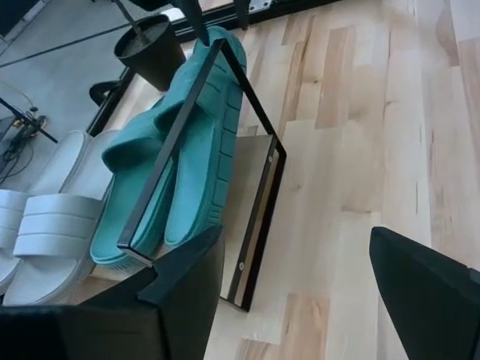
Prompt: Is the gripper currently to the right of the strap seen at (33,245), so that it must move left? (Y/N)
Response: Y

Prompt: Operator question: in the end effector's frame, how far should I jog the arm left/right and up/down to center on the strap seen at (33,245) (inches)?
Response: The sideways and vertical offset from the gripper's axis to the strap seen at (33,245) is 10.7 in left and 5.1 in down.

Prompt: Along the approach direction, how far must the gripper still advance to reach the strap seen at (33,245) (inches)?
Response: To be level with the strap seen at (33,245), the gripper must still advance 8.3 in.

